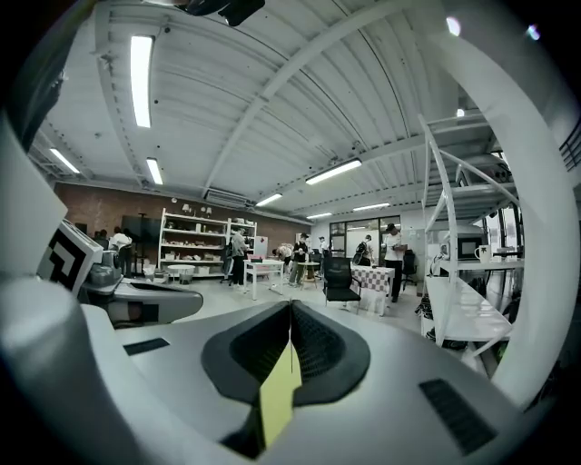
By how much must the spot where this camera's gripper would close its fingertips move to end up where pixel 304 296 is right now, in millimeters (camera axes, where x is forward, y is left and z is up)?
(2825, -298, -1358)

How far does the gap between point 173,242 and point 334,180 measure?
183.70 inches

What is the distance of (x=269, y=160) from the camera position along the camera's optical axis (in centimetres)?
259.3

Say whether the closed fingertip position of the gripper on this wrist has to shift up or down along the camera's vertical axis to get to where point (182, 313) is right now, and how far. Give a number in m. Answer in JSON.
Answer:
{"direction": "down", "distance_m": 0.030}

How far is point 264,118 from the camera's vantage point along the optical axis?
1566mm

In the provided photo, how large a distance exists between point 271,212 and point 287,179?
2.243m

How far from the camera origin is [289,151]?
2.303m

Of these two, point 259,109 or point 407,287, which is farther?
point 407,287

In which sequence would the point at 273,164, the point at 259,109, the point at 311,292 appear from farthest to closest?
the point at 311,292
the point at 273,164
the point at 259,109

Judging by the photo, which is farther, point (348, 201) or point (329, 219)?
point (329, 219)

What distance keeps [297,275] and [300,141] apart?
3341mm

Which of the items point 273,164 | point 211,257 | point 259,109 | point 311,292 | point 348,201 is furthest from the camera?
point 348,201

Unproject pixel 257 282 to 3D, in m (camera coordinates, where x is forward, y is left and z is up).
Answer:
(3.903, 1.023, -1.460)

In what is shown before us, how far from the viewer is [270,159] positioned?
2559mm

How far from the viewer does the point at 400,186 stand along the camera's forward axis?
3097 millimetres

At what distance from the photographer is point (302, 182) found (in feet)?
10.732

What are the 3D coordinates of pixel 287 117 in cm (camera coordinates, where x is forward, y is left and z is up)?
(155.5, 6.0, 160.2)

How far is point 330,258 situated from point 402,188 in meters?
3.037

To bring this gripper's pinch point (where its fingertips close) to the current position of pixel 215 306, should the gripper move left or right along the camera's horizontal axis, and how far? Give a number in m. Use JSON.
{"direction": "left", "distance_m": 1.319}

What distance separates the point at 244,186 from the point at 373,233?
4.676m

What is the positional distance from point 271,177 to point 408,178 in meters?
3.441

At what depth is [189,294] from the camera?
12.7 cm

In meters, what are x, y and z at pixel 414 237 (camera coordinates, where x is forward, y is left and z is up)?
(3.703, -4.117, -0.116)

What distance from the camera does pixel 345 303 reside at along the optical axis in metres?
2.345

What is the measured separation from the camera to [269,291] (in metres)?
3.244

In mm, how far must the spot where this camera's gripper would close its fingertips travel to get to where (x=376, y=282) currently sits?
2377

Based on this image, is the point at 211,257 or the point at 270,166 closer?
the point at 270,166
